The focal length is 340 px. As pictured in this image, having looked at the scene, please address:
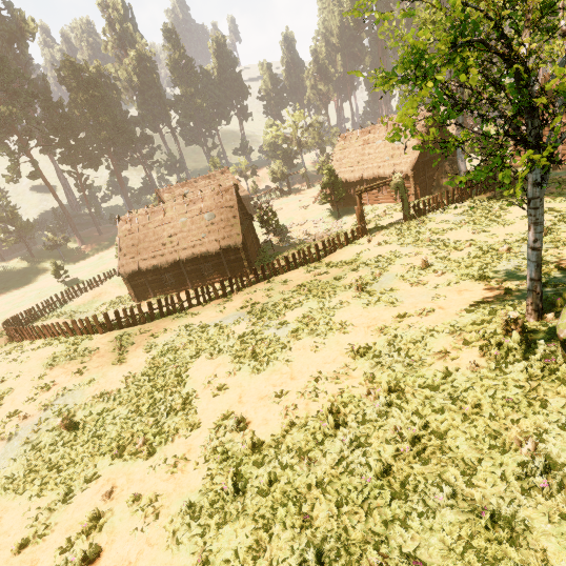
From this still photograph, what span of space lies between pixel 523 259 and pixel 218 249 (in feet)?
73.5

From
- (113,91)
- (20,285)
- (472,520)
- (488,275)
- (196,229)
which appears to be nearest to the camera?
(472,520)

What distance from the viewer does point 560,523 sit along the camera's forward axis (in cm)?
524

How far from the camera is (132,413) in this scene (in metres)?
13.5

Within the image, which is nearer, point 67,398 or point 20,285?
point 67,398

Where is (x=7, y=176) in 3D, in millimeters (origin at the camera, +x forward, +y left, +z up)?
(50097, 41627, 16053)

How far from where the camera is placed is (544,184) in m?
9.07

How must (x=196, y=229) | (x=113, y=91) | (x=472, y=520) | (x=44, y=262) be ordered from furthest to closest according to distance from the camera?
1. (x=113, y=91)
2. (x=44, y=262)
3. (x=196, y=229)
4. (x=472, y=520)

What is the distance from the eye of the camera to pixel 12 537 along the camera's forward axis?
9.55 meters

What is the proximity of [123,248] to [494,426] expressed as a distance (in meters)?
32.7

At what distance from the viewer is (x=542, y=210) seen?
30.1 ft

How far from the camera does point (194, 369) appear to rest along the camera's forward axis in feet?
50.8

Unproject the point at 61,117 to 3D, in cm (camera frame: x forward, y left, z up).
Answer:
(5754, 3801, 2826)

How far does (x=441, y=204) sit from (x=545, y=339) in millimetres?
20766

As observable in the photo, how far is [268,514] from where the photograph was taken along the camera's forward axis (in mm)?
7462

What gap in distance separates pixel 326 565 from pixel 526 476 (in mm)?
3980

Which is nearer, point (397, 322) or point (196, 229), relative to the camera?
point (397, 322)

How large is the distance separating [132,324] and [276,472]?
15.5 m

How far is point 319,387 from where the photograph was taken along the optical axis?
37.7 ft

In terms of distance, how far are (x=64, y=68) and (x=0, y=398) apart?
2650 inches

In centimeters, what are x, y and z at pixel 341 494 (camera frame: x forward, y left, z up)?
(712, -125, -458)

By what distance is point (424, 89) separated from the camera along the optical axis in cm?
570

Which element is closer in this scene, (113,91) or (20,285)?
(20,285)
